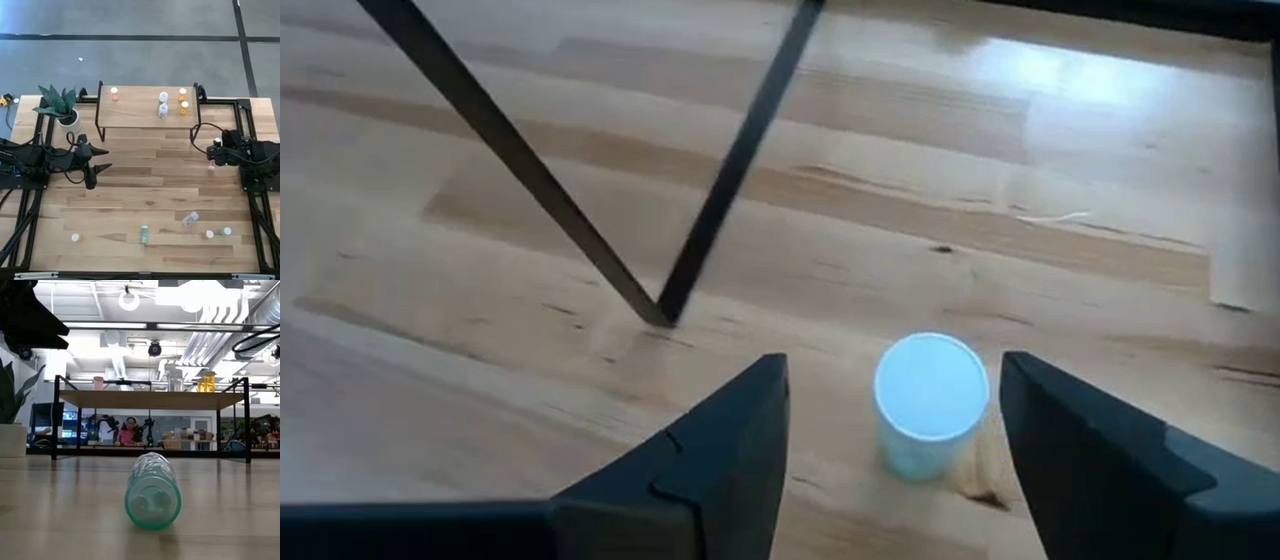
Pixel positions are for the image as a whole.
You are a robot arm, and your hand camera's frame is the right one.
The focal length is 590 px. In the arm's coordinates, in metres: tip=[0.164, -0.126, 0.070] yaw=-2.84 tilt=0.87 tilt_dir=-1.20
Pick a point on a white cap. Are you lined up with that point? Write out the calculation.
White cap: at (933, 407)
Going straight down, the gripper lands at: (906, 417)
Gap right in the image ≈ 0.006 m
Gap up in the image ≈ 0.001 m
Image right, in the arm's axes = (cos(yaw), sin(yaw)) = (cos(-2.84), sin(-2.84)) = (-0.955, -0.297)
Image up, in the arm's axes = (-sin(yaw), cos(yaw)) = (0.297, -0.955)
Move = gap right × image right + gap up × image up = 0.006 × (-0.955, -0.297) + 0.001 × (0.297, -0.955) = (-0.005, -0.003) m
New position = tip + move = (0.164, -0.126) + (-0.005, -0.003) = (0.159, -0.129) m
Distance to move = √((-0.005)² + (-0.003)²) = 0.006 m
Lined up (within 0.02 m)? 0.006 < 0.02, so yes
